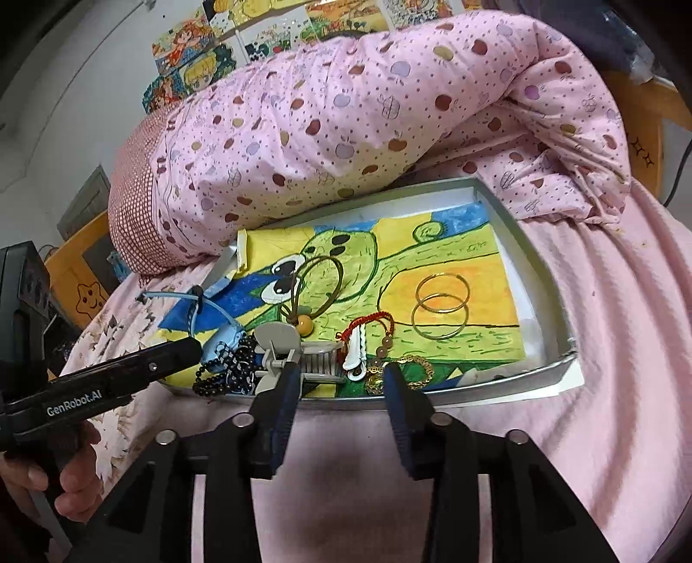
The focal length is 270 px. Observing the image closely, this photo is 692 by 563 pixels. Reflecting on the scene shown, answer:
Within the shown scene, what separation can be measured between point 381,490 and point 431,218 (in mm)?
270

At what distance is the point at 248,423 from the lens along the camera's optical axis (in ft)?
0.24

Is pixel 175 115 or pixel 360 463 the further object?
pixel 175 115

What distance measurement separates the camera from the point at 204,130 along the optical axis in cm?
30.6

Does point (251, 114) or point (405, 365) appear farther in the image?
point (251, 114)

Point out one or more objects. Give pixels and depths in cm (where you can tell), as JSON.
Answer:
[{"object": "gold chain bracelet", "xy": [415, 368]}, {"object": "yellow bead", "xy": [305, 325], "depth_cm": 22.2}, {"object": "red cord bracelet", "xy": [372, 322]}, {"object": "white clip", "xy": [357, 355], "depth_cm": 18.5}]

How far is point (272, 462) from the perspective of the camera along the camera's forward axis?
6.3cm

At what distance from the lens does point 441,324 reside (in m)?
0.18

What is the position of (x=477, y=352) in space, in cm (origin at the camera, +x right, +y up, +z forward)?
(8.9, -3.3, 15.6)

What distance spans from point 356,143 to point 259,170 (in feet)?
0.36

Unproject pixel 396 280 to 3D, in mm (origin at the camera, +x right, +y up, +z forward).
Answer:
(50, 19, 235)

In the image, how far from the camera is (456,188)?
272 mm

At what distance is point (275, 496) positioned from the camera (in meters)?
0.13

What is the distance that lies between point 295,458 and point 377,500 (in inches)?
2.38

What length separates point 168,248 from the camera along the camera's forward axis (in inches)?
14.95

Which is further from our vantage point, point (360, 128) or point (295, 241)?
point (295, 241)

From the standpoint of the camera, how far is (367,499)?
116 millimetres

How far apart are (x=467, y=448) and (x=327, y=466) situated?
108 mm
